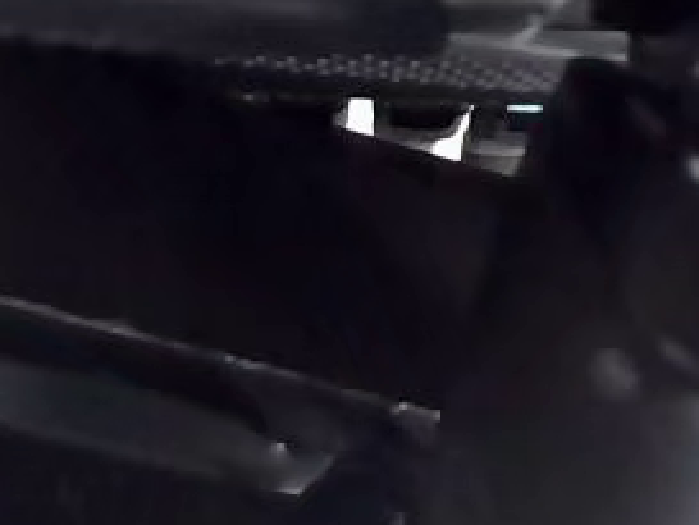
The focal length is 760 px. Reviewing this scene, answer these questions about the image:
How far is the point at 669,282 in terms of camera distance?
5.1cm

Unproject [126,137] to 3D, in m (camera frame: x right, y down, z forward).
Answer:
(-0.028, -0.016, 0.098)

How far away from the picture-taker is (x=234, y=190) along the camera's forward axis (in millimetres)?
97

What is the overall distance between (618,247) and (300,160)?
2.07 inches

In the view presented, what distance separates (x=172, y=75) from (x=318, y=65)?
0.03 m

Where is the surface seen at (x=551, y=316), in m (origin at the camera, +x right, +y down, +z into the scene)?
(0.016, 0.004, 0.058)

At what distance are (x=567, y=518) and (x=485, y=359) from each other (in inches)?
0.58

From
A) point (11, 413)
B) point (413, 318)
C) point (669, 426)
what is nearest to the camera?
point (669, 426)

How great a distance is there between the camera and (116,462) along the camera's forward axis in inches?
9.98

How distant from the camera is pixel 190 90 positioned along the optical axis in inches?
3.81

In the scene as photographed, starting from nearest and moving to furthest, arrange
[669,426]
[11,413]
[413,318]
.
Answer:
1. [669,426]
2. [413,318]
3. [11,413]

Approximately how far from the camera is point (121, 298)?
3.74 inches

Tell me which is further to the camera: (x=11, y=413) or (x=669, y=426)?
(x=11, y=413)

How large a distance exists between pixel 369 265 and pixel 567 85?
40 mm

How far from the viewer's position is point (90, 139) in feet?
0.32

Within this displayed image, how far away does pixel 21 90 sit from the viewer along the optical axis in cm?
9.8

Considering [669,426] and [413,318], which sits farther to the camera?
[413,318]

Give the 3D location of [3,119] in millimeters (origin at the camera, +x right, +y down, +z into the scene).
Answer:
(-44, -18, 98)

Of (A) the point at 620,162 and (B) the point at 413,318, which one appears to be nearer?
(A) the point at 620,162

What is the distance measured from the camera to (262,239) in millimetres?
96

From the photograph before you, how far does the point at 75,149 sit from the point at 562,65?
6.2 centimetres

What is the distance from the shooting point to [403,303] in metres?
0.10

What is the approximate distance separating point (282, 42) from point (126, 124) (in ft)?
0.12
